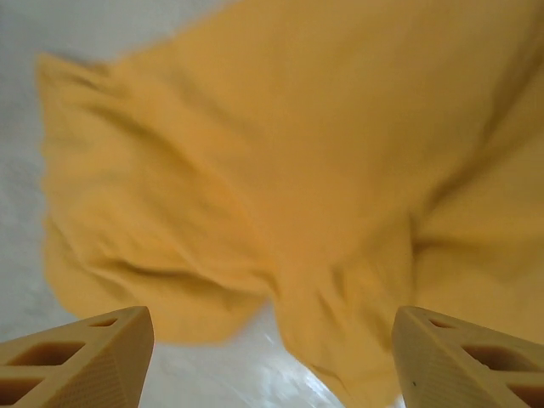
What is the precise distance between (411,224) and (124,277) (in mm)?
268

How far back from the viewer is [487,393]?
0.055 metres

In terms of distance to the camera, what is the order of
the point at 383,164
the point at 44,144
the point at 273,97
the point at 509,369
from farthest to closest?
the point at 44,144
the point at 273,97
the point at 383,164
the point at 509,369

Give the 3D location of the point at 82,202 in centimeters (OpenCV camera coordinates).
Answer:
(-20.8, 0.1, 36.8)

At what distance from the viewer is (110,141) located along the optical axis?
1.192 feet

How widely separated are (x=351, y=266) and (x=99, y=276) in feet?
0.920

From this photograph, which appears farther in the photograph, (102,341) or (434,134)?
(434,134)

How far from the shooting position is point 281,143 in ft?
0.892

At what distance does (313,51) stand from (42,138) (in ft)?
1.340

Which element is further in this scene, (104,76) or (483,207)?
(104,76)

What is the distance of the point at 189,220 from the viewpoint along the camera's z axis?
1.006 ft

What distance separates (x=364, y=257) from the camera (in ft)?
0.763

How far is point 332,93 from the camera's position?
0.870 feet

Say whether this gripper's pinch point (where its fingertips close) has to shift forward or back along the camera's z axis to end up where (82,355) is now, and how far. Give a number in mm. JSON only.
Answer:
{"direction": "back", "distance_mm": 28}

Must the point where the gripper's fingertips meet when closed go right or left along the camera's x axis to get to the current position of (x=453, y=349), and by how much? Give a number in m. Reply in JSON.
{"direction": "right", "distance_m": 0.037}

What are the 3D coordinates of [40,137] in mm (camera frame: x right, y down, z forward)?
(-329, -93, 476)

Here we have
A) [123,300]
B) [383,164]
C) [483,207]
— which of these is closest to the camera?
[483,207]

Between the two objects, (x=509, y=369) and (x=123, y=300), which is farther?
(x=123, y=300)

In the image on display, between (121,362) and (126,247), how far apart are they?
0.277m

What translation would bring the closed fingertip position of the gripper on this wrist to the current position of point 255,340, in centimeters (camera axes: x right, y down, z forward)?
(-1.3, 8.5, 19.3)

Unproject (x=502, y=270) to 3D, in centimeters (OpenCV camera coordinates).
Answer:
(14.1, 4.2, 20.1)

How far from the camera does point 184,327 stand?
30.6 centimetres

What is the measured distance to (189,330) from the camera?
30.5cm

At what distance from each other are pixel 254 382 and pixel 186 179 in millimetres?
188

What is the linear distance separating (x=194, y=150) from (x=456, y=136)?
0.689 ft

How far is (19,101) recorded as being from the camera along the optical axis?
51.0 cm

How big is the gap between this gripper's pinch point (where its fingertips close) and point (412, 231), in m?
0.158
